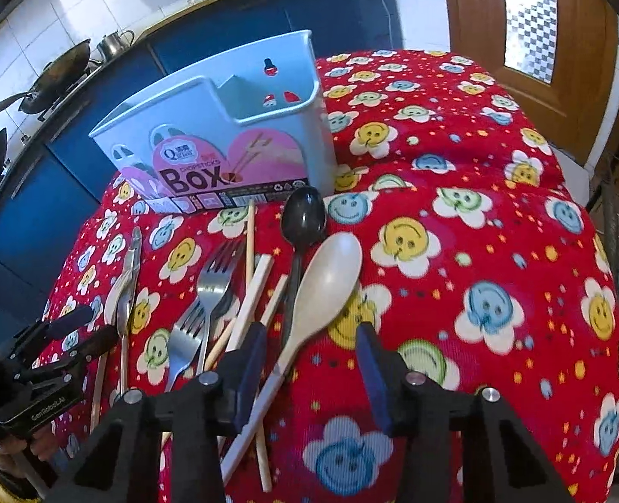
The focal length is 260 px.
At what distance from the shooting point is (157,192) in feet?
0.643

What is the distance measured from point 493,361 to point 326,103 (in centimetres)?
27.1

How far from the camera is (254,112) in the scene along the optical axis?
0.185 m

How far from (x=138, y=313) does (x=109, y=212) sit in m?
0.218

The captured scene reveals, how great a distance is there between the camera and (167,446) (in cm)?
10.5

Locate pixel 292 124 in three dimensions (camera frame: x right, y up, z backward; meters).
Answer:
(-0.010, 0.074, -0.139)

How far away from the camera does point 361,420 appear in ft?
0.322

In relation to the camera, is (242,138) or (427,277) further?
(242,138)

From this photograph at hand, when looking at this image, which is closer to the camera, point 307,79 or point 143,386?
point 143,386

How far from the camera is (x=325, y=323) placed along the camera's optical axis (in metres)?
0.123

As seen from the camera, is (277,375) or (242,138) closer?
(277,375)

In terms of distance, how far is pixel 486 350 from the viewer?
0.097 metres

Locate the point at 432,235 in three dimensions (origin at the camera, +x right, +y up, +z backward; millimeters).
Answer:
(70, 10, -138)

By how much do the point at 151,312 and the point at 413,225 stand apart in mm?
190

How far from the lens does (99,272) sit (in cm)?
21.8

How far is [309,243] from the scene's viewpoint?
0.507 ft

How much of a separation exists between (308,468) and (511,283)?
0.138 metres
